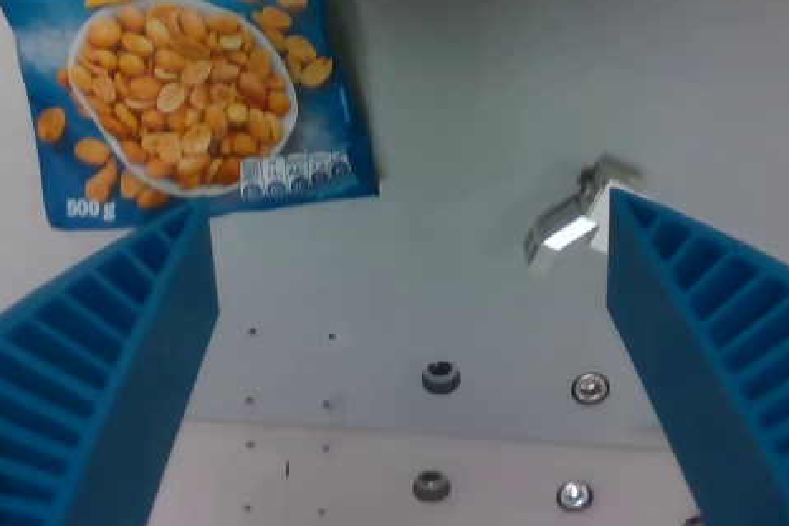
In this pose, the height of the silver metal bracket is 1.9 cm.
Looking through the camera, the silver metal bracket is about 41.9 cm away.
